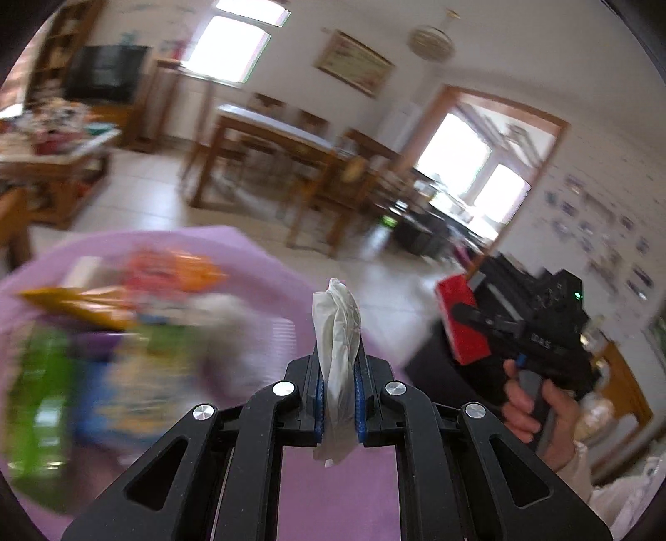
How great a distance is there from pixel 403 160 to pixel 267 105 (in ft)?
6.941

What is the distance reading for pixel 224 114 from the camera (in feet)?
5.008

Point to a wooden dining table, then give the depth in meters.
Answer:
(270, 137), 1.680 meters

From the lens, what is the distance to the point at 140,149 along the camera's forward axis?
81.74 inches

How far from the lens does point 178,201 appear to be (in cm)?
180.2

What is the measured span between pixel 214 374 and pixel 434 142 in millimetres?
4367

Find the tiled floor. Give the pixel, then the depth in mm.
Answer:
[141, 195], 1596 mm

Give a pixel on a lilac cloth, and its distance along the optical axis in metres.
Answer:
(333,491), 0.199 metres

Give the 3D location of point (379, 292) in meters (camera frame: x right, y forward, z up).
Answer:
(0.394, 2.246, -0.121)

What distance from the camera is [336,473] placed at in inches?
8.60

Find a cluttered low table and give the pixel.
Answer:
[53,137]

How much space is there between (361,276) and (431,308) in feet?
2.837

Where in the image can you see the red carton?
(470,346)

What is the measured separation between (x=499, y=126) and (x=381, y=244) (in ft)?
9.041

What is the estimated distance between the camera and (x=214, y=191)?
221.2cm

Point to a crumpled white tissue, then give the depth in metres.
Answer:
(338, 332), 0.099 metres

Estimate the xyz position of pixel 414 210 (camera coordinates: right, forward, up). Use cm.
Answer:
(94.6, 288.0, 81.1)

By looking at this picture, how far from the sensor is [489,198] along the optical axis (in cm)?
394.8

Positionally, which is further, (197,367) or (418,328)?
(418,328)

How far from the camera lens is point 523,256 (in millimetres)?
1934

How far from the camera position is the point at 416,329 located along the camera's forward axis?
2.069 m

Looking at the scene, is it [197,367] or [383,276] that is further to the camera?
[383,276]

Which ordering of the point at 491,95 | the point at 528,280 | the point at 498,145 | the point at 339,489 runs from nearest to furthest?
the point at 339,489, the point at 528,280, the point at 491,95, the point at 498,145
